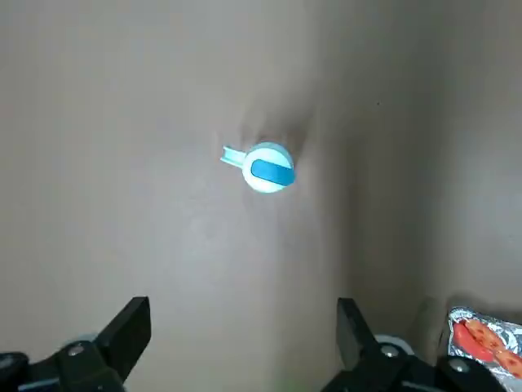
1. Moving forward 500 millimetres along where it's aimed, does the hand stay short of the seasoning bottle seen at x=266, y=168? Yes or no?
no
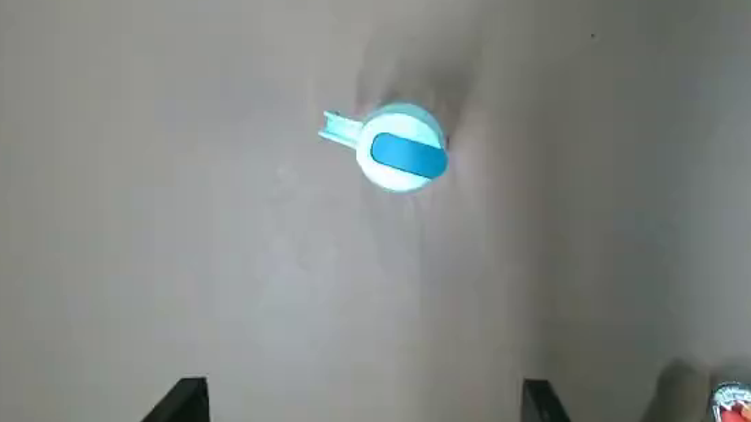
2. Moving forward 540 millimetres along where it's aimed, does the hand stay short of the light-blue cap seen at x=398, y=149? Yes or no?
no
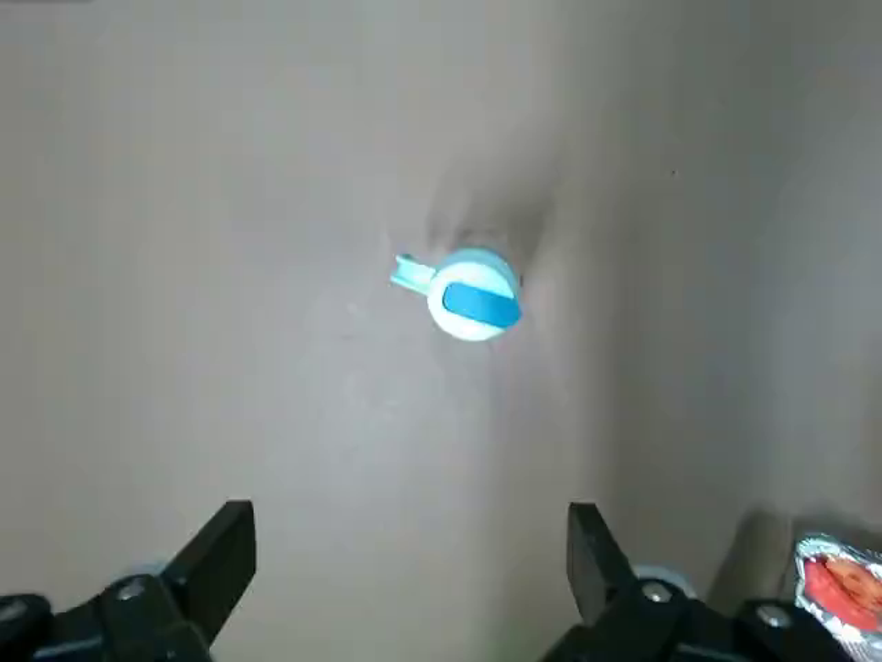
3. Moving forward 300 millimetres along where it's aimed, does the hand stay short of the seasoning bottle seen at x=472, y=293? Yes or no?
no
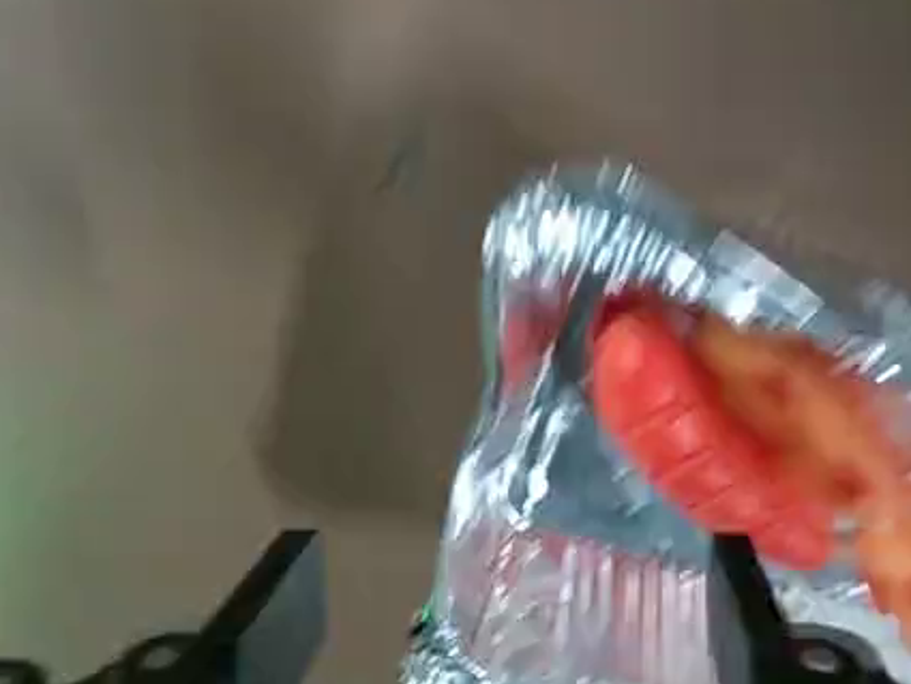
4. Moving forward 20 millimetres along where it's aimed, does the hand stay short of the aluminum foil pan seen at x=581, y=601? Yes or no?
yes
